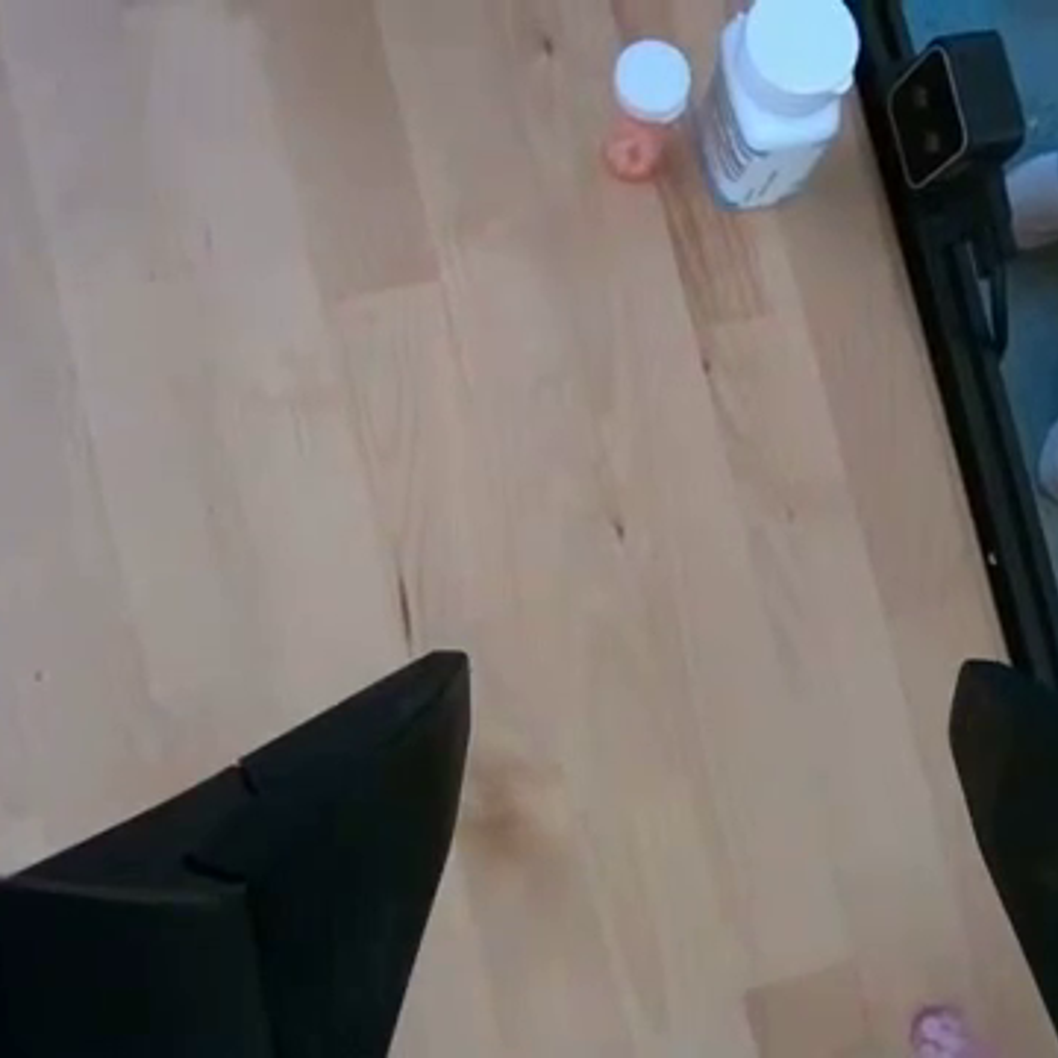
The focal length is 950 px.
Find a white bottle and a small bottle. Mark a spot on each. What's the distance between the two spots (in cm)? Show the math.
White bottle: pixel (768, 171), depth ≈ 36.8 cm
Small bottle: pixel (650, 69), depth ≈ 33.8 cm
Difference across the image ≈ 5.3 cm
Depth difference = 36.8 - 33.8 = 3.0 cm
Straight-line distance = √(difference across the image² + depth difference²) = √(5.3² + 3.0²) = 6.1 cm
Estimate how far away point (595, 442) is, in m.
0.39
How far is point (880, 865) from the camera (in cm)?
38.7
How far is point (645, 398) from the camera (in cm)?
39.1
